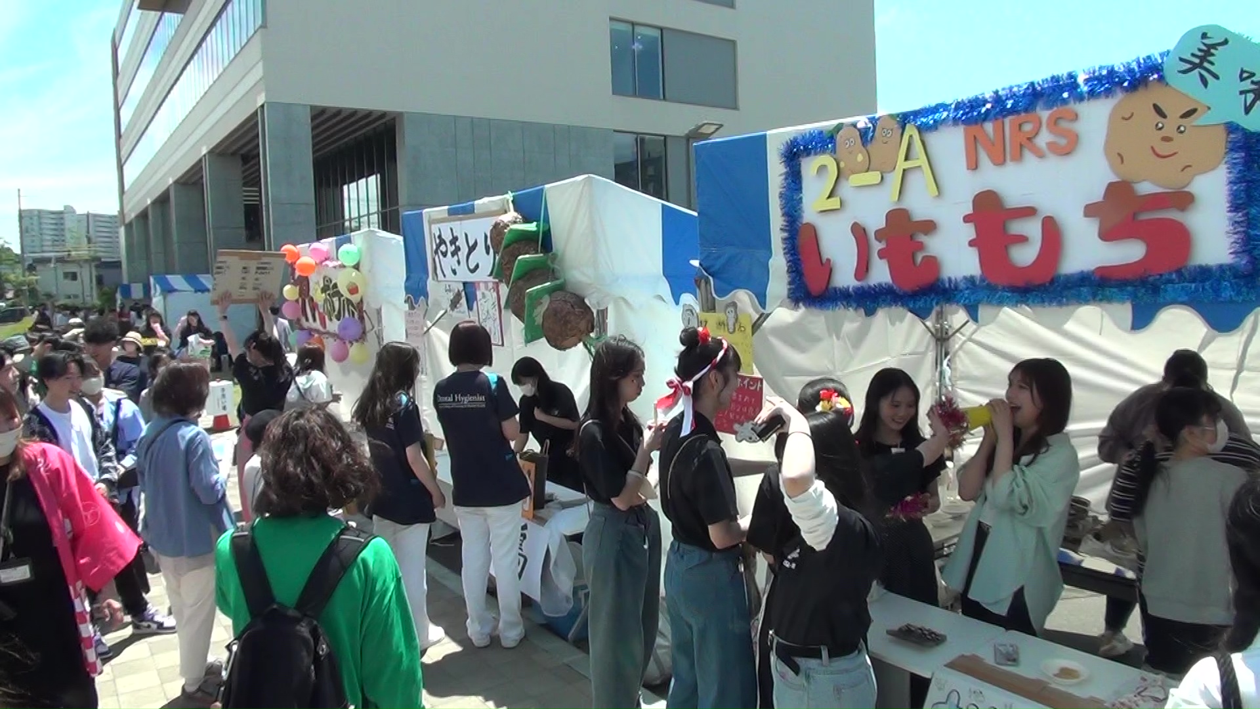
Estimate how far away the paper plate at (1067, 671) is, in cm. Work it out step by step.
Edges: (1041, 667), (1088, 674)
Physical span ≈ 15.6 cm
Span in pixels = √((1088 - 1041)² + (674 - 667)²) = 48 px
Focal length ≈ 810 px
Depth = focal length · physical span / span in pixels = 810 · 15.6 / 48 = 263.2 cm
